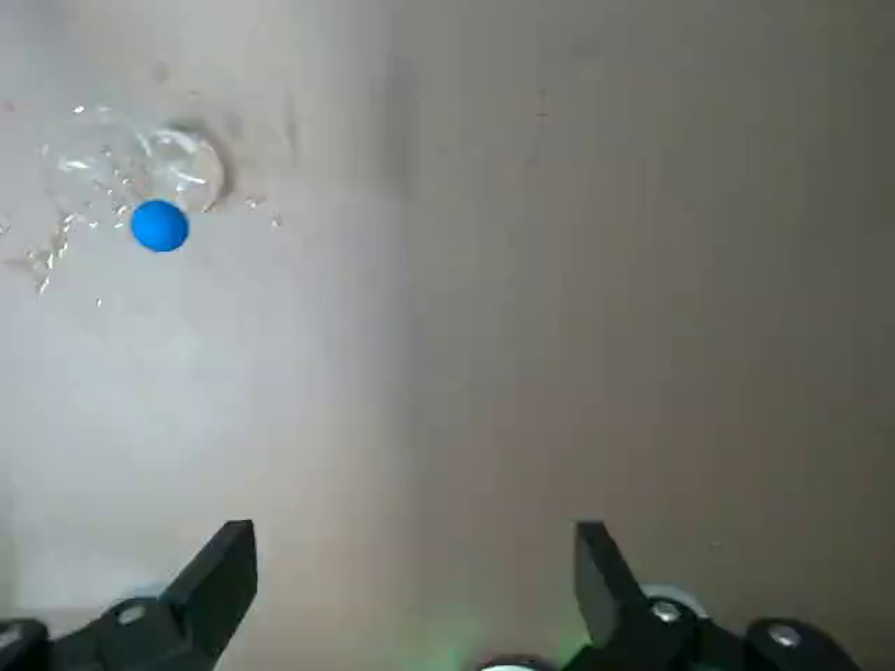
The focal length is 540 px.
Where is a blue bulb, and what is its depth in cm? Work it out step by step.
Pixel: (160, 224)
Edges: (160, 200), (160, 250)
Size in the image = 250 - 200 = 50 px
True size ≈ 3.2 cm
Depth = focal length · true size / size in the image = 540 · 3.2 / 50 = 34.6 cm
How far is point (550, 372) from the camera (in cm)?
55.9
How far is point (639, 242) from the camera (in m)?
0.523
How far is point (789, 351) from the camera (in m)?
0.539
